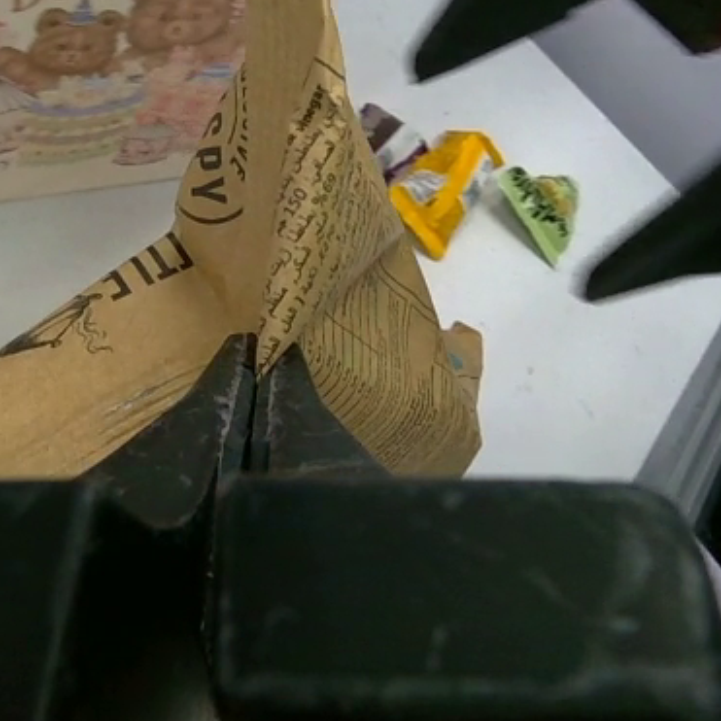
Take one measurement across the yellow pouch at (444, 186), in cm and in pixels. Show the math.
Physical span ≈ 5.4 cm
Endpoints: (412, 166), (472, 205)
Apparent span = sqrt((472 - 412)^2 + (205 - 166)^2) = 72 px
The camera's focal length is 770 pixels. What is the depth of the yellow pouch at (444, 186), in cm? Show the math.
Depth = focal length * physical span / apparent span = 770 * 5.4 / 72 = 57.8 cm
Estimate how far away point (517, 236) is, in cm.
61.9
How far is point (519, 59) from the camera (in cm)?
75.0
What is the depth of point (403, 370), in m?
0.188
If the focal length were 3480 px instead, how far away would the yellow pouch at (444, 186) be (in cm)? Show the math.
Depth = focal length * physical span / apparent span = 3480 * 5.4 / 72 = 261.0 cm
